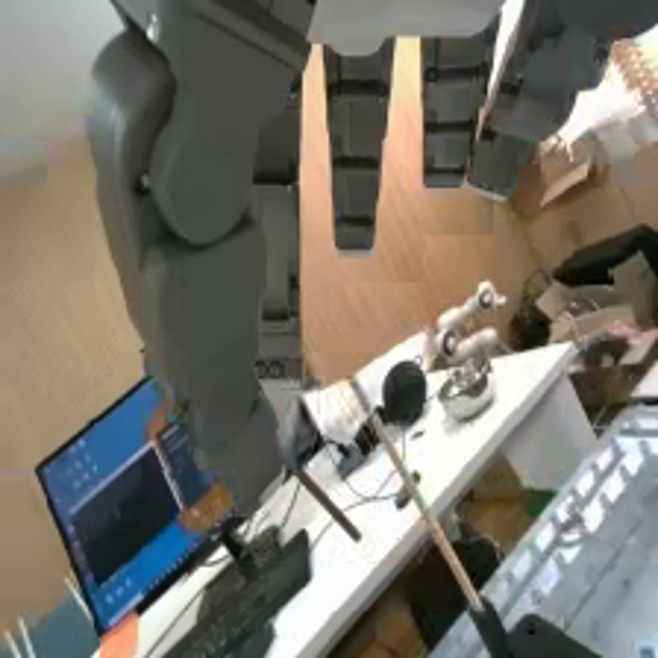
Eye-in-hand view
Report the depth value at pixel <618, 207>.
Measured from the camera, pixel <618, 207> is 2.50 meters away.
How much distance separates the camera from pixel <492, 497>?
The camera sees pixel <492, 497> at a depth of 1.98 meters.
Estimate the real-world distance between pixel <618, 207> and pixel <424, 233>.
Going straight from pixel <618, 207> to pixel <424, 233> covers 1.20 meters.
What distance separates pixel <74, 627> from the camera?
The depth of pixel <74, 627> is 1.99 meters.
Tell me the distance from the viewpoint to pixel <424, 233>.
The camera sees pixel <424, 233> at a depth of 2.89 meters.
